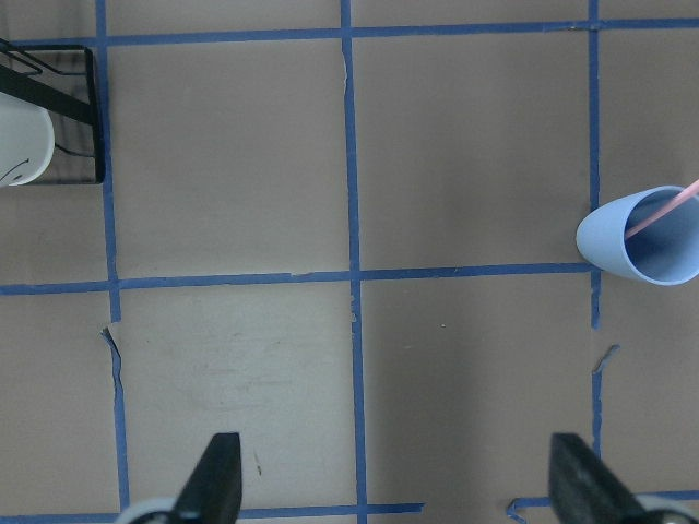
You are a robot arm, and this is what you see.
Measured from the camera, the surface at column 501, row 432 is 20 inches away.
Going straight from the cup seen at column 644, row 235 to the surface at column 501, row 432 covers 9 inches.
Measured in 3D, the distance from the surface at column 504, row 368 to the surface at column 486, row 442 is 3 inches.
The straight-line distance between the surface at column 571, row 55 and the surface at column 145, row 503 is 24 inches.
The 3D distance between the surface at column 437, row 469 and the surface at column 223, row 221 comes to 13 inches.
